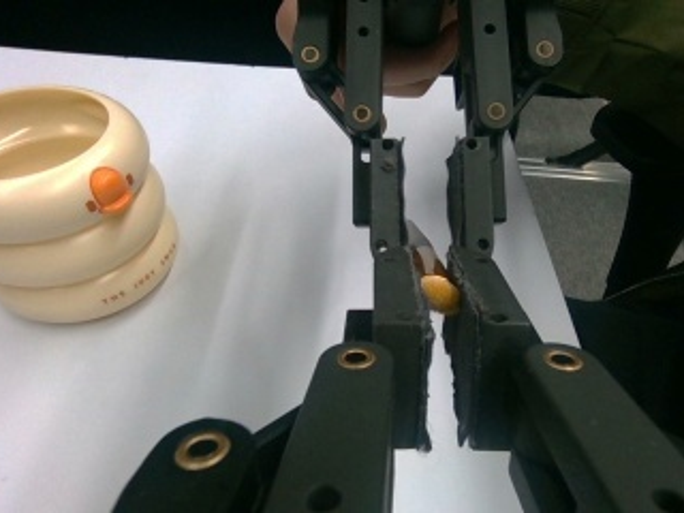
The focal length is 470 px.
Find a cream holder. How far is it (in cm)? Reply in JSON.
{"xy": [56, 221], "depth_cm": 20.8}
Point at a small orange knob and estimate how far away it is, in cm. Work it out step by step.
Location: (110, 187)
Opposite edges: (112, 169), (112, 212)
Apparent size = 212 - 169 = 43 px
True size ~ 2.0 cm
Distance from the camera = focal length * true size / apparent size = 470 * 2.0 / 43 = 21.9 cm
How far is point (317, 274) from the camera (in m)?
0.305
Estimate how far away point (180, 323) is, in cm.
27.1
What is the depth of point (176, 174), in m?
0.352
